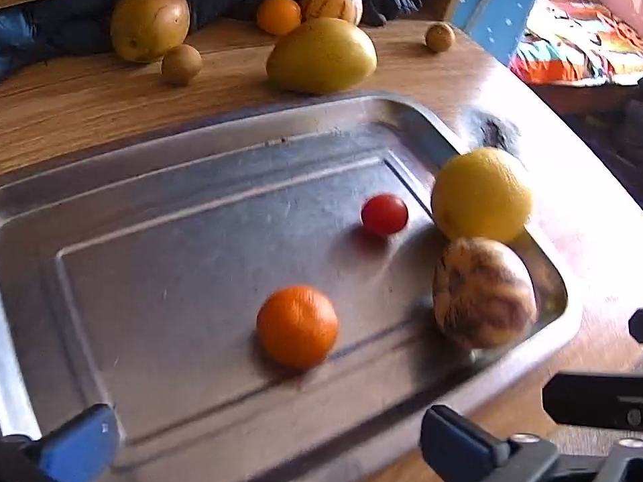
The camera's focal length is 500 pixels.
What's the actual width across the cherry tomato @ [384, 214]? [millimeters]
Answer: 26 mm.
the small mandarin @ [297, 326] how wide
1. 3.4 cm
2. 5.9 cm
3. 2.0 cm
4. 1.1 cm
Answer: 1
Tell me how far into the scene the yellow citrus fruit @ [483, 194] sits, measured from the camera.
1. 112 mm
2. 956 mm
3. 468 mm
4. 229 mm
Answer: 4
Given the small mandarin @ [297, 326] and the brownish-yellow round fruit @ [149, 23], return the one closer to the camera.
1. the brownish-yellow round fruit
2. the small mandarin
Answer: 2
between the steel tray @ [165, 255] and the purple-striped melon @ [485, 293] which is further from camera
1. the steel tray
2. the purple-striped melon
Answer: 1
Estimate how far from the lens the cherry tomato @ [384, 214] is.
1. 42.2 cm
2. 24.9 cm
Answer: 2
